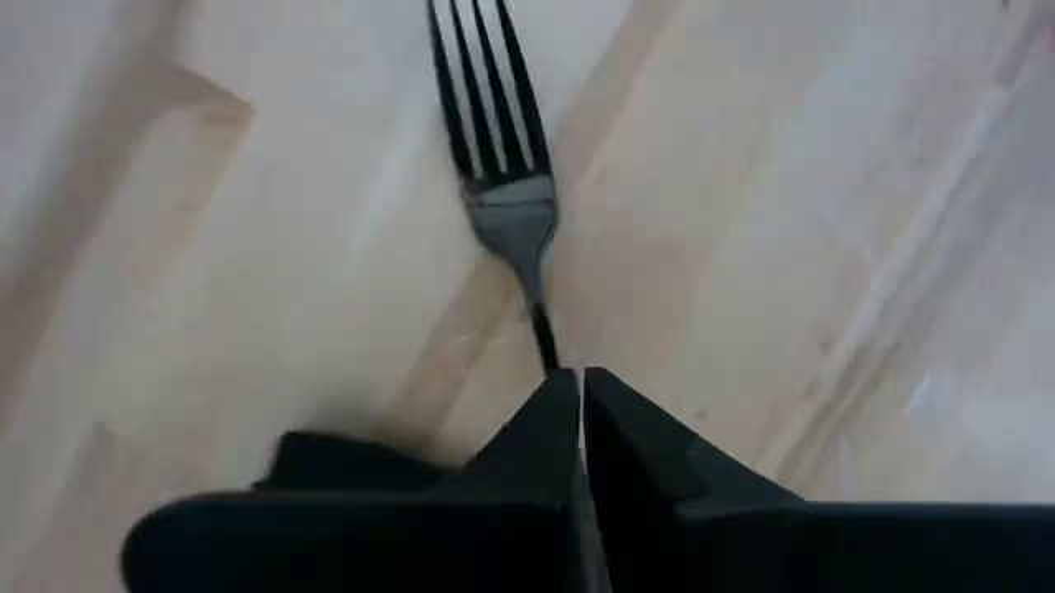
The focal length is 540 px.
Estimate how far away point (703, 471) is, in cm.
6.3
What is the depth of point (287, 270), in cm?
14.7
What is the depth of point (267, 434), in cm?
15.2
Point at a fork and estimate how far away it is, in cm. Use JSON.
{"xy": [506, 190], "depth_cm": 14.2}
